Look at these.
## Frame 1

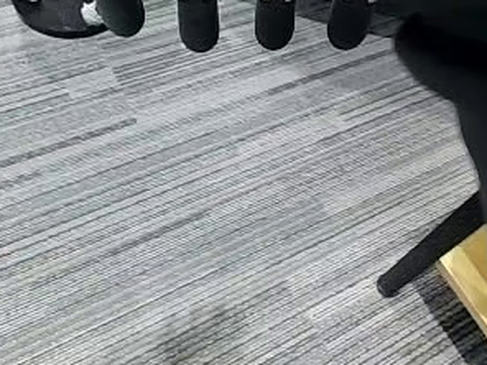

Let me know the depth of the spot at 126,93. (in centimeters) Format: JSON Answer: {"result_cm": 70.9}
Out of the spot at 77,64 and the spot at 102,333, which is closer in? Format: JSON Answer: {"result": "spot at 102,333"}
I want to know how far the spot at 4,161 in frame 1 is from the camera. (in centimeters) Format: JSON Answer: {"result_cm": 63.0}
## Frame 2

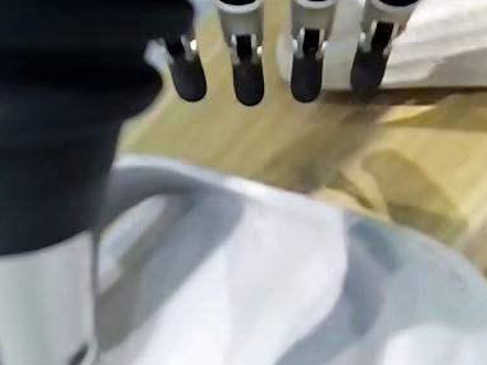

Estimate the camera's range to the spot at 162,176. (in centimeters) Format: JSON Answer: {"result_cm": 19.0}
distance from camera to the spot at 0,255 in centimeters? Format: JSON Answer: {"result_cm": 6.5}
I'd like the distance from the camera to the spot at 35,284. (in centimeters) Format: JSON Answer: {"result_cm": 7.0}
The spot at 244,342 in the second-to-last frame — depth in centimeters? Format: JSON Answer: {"result_cm": 59.4}
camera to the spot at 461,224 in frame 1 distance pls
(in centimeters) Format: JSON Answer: {"result_cm": 47.0}
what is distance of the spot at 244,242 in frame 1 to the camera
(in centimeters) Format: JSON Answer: {"result_cm": 64.6}
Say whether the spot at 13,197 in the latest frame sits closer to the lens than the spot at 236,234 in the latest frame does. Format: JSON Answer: {"result": true}
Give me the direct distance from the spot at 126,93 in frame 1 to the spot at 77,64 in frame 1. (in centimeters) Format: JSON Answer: {"result_cm": 8.1}
